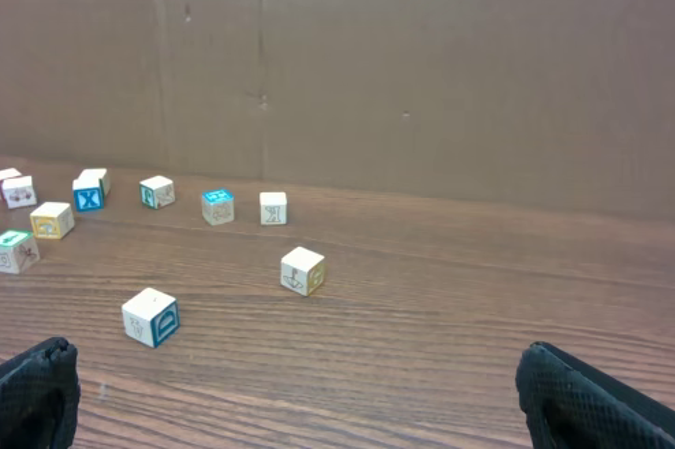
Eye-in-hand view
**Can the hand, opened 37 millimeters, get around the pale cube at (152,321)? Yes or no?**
no

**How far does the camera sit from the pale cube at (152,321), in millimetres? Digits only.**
333

